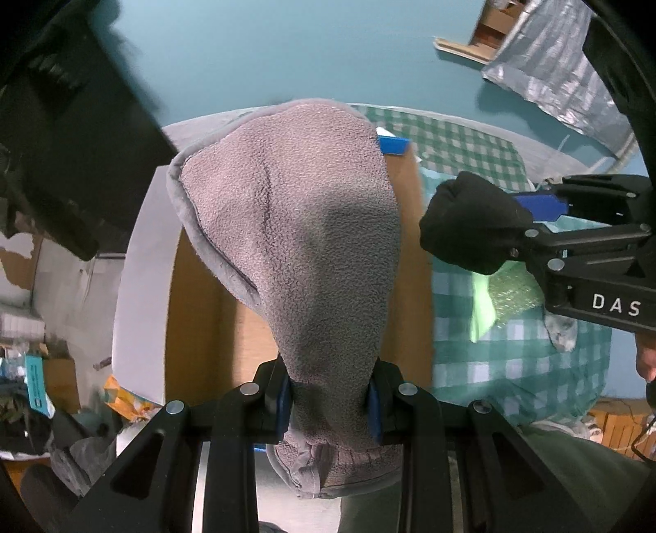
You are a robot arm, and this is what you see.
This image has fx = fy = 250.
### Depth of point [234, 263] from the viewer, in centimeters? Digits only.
9.4

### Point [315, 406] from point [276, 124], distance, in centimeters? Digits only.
12.1

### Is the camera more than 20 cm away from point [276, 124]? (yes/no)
No

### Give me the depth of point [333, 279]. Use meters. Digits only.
0.088

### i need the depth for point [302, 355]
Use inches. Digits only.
3.4

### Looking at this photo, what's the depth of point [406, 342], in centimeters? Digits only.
23.6

